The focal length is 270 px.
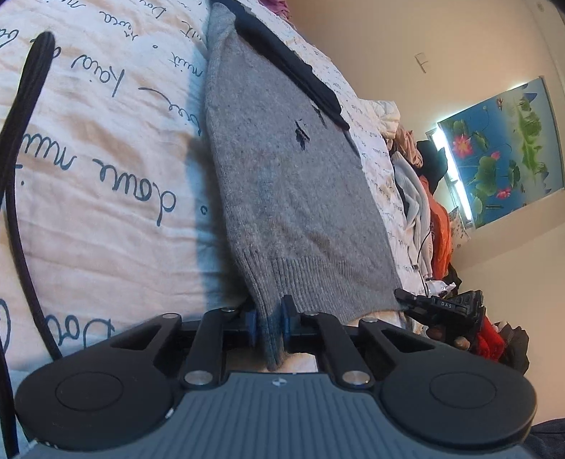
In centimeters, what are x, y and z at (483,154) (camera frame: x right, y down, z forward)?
(186.0, -71.5, 189.6)

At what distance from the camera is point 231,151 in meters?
0.17

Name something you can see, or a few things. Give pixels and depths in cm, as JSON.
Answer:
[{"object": "dark blue garment", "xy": [296, 68], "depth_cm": 41.0}, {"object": "grey knit sock", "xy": [292, 197], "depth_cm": 22.4}, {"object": "quilt", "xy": [102, 176], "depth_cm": 9.5}]

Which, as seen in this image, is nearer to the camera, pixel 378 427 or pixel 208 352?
pixel 378 427

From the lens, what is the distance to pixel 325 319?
99 mm

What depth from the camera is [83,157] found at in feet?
0.29

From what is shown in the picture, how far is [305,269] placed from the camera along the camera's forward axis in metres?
0.19

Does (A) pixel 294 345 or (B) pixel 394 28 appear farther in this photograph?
(B) pixel 394 28

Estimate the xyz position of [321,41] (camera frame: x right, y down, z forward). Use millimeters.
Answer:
(321, -1536, 1774)

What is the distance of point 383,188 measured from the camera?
0.65 m

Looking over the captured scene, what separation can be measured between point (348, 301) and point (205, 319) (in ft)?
0.56

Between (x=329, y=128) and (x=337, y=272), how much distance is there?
31.6 centimetres

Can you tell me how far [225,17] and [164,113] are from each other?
0.21m

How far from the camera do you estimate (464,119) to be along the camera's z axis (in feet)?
5.93

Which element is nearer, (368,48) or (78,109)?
(78,109)

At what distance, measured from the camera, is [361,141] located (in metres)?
0.74

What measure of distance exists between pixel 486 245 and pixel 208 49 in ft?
10.56

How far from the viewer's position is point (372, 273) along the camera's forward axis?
0.32m
